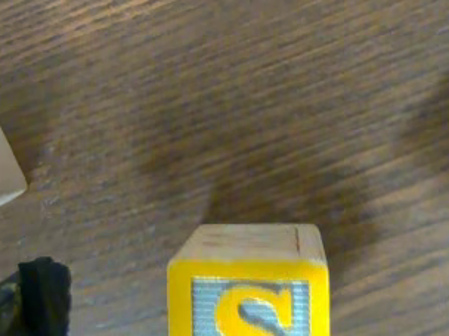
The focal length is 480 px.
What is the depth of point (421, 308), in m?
0.121
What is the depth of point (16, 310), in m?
0.076
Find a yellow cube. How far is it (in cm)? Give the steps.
Position in the image: (247, 268)
Edges: (169, 300), (328, 300)
Size in the image = 328 - 169 = 159 px
Actual size: about 3.1 cm
Distance = focal length * actual size / size in the image = 480 * 3.1 / 159 = 9.4 cm
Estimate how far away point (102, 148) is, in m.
0.130
